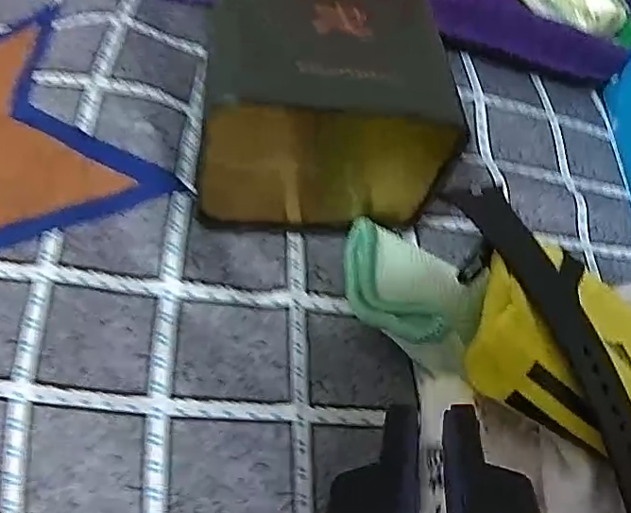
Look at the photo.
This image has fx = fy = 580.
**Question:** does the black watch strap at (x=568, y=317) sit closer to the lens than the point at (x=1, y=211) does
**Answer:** Yep

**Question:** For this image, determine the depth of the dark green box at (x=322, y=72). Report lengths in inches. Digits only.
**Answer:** 6.3

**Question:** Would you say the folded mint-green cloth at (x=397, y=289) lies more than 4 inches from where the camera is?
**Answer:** Yep

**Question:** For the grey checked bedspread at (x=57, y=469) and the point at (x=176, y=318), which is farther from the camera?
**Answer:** point at (x=176, y=318)

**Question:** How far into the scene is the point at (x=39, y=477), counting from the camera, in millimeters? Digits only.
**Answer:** 144

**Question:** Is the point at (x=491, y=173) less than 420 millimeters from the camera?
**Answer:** Yep

